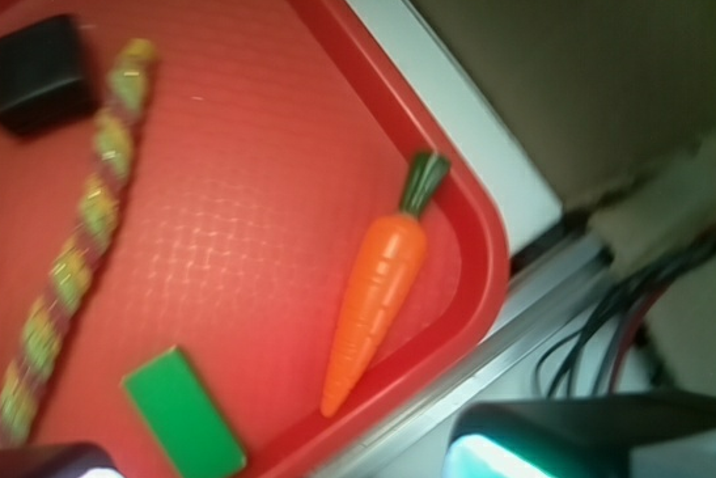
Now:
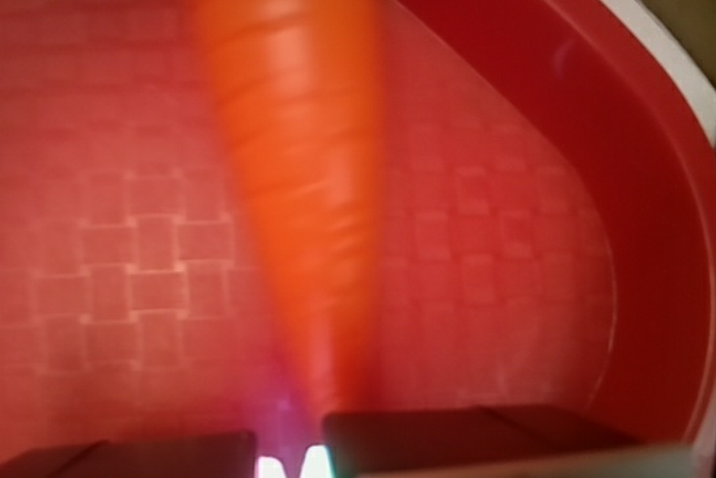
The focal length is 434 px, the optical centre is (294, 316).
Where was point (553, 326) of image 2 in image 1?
[429, 288]
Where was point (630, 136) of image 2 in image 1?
[471, 222]
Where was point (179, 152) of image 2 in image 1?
[307, 192]
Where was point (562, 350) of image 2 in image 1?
[431, 297]
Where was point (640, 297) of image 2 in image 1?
[466, 284]
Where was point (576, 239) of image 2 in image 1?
[447, 257]
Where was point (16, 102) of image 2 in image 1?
[252, 159]
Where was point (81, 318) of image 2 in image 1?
[260, 242]
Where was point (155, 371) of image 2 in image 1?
[281, 266]
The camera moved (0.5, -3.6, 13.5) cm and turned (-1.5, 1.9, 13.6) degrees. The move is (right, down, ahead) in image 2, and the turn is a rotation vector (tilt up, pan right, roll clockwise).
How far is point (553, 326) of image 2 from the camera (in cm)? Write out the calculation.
Match in image 1: (429, 288)
Lens distortion: small
Corrected for the turn = (429, 288) rotated by (1.5, -1.9, -13.6) degrees = (402, 248)
Disparity in x = 402 - 553 = -151 px
Pixels from centre = 402 - 294 = 108 px
Depth = (focal length · move right - pixels from centre · move ahead) / disparity = (434 · 0.5 - 108 · 13.5) / (-151) = (217 - 1458) / (-151) = -1241 / (-151) = 8.2 cm
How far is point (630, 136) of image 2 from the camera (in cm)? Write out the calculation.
Match in image 1: (471, 222)
Lens distortion: too large to triangulate
Depth by eye ≈ 7.2 cm
